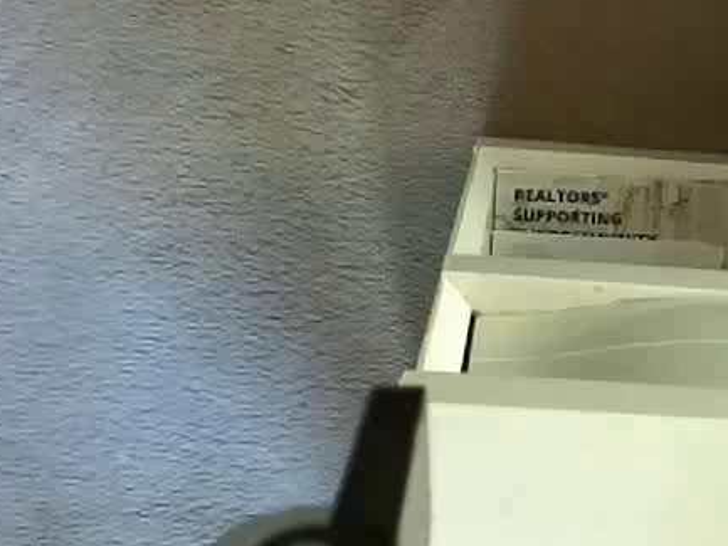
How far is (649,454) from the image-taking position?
22.49 inches

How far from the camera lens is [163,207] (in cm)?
130.6

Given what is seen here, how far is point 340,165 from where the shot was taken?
1265 millimetres

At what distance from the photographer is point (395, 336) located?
51.45 inches

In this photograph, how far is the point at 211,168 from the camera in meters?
1.286

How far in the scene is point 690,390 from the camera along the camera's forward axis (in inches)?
22.75

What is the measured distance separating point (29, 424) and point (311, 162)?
1.428 ft

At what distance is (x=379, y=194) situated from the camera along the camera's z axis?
49.87 inches

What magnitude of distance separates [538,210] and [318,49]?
11.38 inches

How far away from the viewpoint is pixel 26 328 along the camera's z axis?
1369 mm

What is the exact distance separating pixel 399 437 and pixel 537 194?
979 mm

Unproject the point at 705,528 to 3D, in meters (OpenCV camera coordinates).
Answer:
(0.165, 0.124, 0.579)

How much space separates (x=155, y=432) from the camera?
1.385 m

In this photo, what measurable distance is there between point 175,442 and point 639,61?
64.5cm

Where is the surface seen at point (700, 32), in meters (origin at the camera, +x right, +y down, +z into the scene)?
(0.327, -0.234, 1.167)

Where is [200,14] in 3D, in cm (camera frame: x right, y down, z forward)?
(-15.5, -25.3, 124.1)
